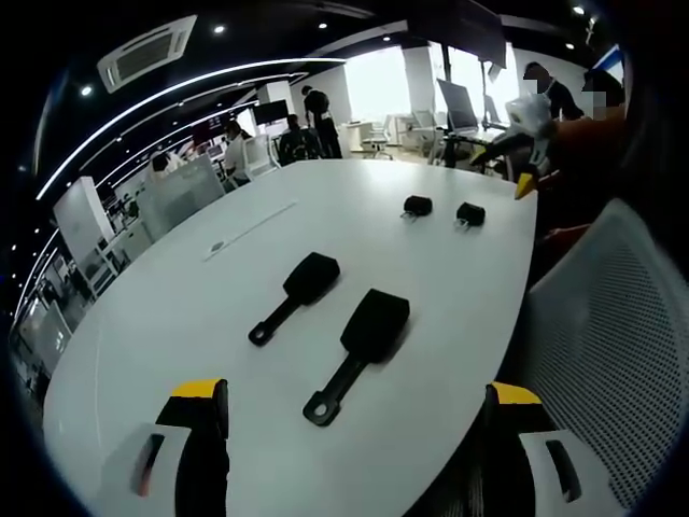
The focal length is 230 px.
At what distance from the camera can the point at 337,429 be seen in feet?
0.581

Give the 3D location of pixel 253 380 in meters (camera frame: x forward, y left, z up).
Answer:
(0.226, 0.118, -0.124)

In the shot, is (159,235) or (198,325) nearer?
(198,325)

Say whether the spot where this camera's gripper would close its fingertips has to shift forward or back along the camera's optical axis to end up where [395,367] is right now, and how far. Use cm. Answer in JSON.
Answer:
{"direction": "forward", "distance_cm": 10.2}

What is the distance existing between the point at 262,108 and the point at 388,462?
13.023 ft

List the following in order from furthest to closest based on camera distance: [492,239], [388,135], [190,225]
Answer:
[388,135] > [190,225] > [492,239]

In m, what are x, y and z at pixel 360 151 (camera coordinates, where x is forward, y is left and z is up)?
(3.742, -0.094, 2.237)

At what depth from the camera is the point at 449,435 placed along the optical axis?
0.501 feet

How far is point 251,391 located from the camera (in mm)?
215

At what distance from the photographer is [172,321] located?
0.323 m

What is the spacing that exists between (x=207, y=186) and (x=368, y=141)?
343.8 centimetres

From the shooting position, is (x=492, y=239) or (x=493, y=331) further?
(x=492, y=239)

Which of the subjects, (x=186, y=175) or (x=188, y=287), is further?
(x=186, y=175)

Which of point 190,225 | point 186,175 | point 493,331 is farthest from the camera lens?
point 186,175

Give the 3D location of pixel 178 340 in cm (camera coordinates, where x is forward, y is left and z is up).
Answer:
(28.6, 29.5, -11.2)

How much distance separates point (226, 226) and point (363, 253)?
1.523ft

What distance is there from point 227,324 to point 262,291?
3.06 inches

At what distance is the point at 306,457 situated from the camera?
0.516 feet

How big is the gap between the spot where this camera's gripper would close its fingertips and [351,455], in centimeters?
11.0

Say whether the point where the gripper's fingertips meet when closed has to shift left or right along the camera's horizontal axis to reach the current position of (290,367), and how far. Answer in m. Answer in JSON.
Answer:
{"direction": "left", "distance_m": 0.076}

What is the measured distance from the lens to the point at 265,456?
0.158m

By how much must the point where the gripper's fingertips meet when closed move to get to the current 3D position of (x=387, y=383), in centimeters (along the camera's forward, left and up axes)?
(9.0, -2.8, -5.0)

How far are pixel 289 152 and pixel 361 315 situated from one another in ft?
9.764

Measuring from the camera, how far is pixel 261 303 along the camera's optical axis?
321mm

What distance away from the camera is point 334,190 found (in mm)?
623

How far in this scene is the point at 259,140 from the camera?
206.4 cm

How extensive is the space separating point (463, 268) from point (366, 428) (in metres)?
0.244
